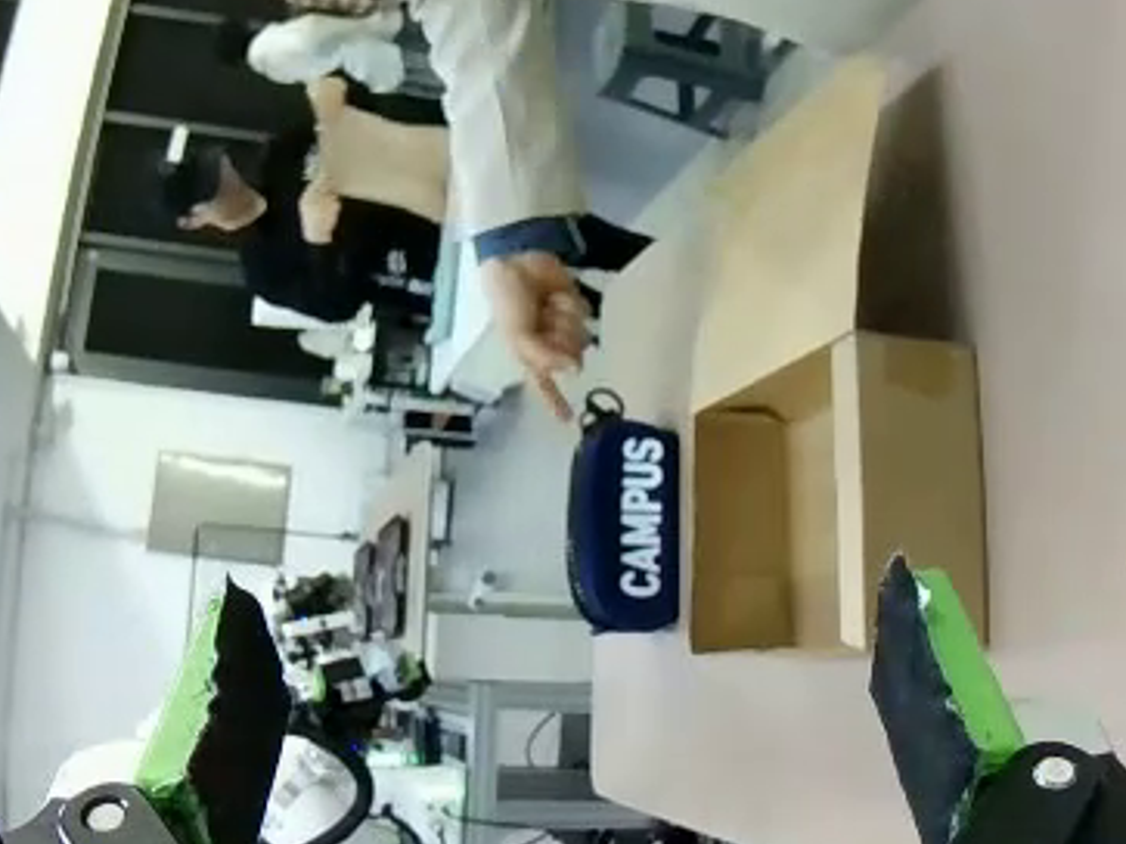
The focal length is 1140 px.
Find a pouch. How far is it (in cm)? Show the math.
Location: (631, 529)
Edges: (625, 417), (625, 631)
Size in pixels = 631 - 417 = 214 px
True size: about 20.5 cm
Distance = focal length * true size / size in pixels = 1140 * 20.5 / 214 = 109.2 cm
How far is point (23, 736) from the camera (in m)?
5.13
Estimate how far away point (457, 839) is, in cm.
216.7
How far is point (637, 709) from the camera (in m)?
1.11
